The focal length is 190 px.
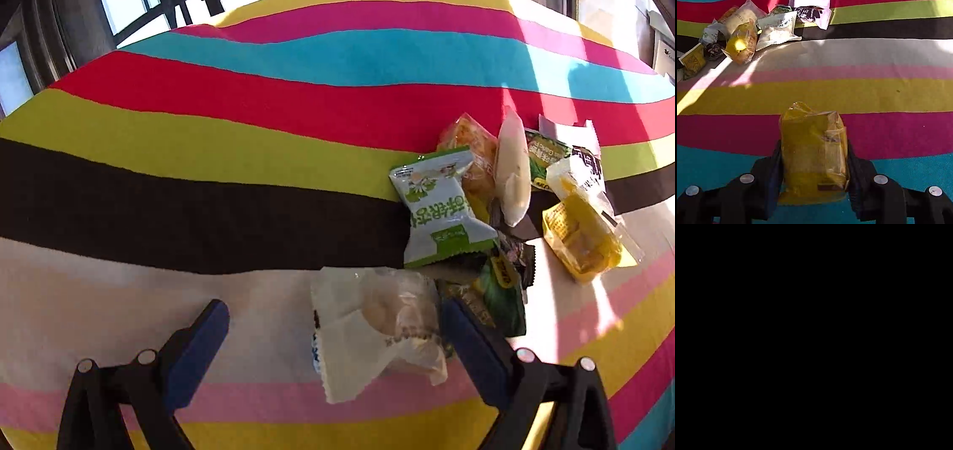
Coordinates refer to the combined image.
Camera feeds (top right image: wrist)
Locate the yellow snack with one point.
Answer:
(814, 152)

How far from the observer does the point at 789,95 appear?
18.6cm

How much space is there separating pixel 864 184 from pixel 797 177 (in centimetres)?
3.4

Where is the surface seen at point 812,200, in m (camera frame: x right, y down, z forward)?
(-0.001, 0.048, 0.092)

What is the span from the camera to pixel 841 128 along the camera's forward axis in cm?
9.8

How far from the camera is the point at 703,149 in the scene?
6.25 inches

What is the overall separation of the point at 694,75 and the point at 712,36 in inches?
3.03

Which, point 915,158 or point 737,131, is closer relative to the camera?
point 915,158

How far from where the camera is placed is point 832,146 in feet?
0.301

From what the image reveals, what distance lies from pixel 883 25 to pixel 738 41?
0.209 metres

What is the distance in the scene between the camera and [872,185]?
7.8 cm

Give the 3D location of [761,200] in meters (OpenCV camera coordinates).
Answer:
(-0.023, 0.039, 0.072)

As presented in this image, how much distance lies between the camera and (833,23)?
26.8 cm

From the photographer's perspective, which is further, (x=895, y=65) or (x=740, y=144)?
(x=895, y=65)

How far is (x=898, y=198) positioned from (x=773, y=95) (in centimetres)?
15.7

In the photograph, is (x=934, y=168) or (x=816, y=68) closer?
(x=934, y=168)

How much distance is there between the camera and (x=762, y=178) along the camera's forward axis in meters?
0.082

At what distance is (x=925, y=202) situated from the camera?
0.214 ft
